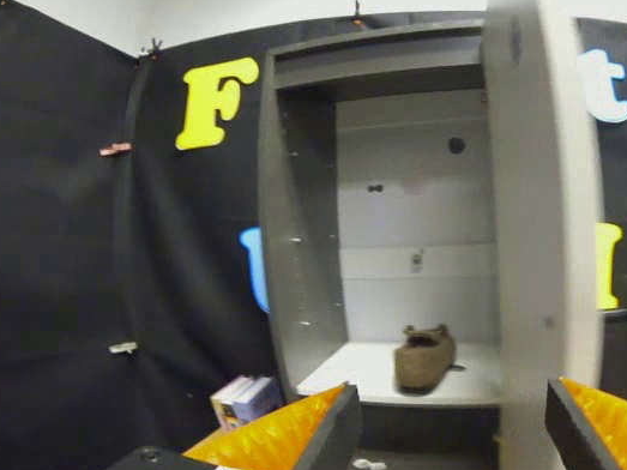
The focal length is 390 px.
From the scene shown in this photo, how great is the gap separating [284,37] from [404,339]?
1.05 m

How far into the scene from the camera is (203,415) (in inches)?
47.00

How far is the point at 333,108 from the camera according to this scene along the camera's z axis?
2.767ft

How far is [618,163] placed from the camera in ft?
2.76

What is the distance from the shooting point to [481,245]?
2.404 ft

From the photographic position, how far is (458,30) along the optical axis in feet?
1.61

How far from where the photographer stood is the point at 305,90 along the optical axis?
2.221 ft

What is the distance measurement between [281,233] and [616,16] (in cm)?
133.0

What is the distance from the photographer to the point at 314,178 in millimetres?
754

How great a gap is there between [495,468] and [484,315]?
36.1cm

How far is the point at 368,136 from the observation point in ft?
2.71

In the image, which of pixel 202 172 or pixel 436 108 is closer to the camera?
pixel 436 108

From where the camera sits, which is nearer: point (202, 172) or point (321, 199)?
point (321, 199)

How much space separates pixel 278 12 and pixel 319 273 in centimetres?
107.5

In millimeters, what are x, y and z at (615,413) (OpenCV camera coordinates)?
(89, 70, 86)

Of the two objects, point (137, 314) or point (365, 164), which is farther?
point (137, 314)

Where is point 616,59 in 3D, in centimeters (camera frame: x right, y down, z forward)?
(87.7, -64.3, 82.4)

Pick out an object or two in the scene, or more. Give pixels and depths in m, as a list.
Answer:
- grey shoe cabinet (300, 229): 0.688 m
- brown shoe (424, 360): 0.560 m
